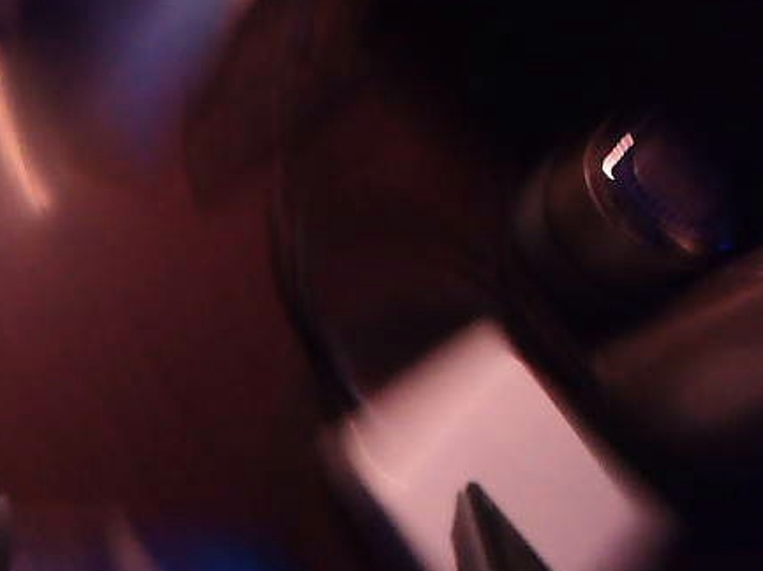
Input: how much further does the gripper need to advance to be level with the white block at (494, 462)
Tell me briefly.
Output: 11.5 cm from the fingertips.
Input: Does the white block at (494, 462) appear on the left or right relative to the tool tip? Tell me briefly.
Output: Right, no doubt.
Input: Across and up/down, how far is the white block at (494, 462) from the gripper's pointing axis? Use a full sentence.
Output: It's 6.7 cm right and 13.2 cm down in the gripper's frame.
